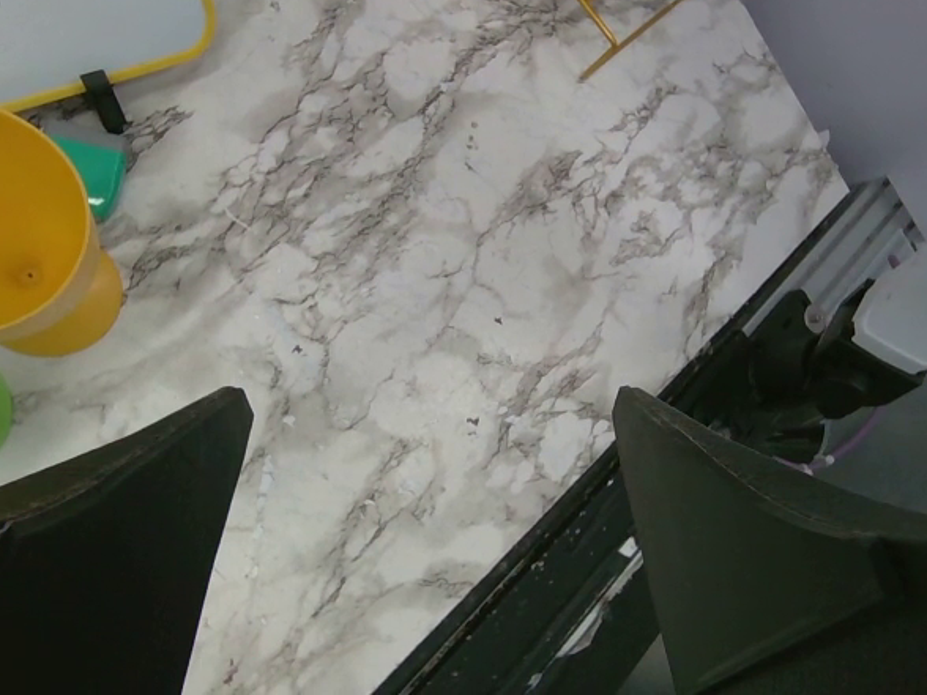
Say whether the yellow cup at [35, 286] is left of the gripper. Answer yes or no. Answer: Yes.
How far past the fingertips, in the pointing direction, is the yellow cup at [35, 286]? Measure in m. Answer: 0.135 m.
